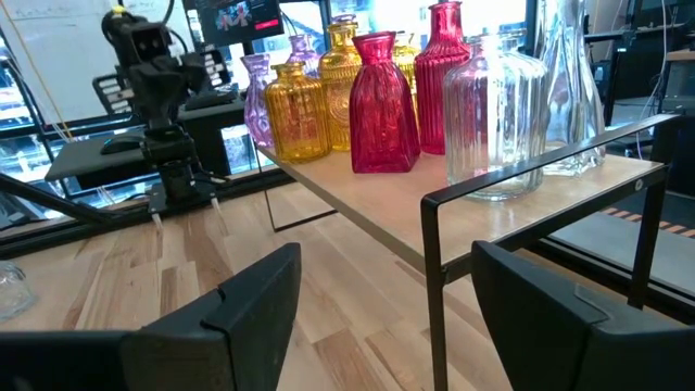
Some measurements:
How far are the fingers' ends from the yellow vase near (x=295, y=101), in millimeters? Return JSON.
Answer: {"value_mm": 269}
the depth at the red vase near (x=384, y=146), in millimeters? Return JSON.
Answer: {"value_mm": 294}
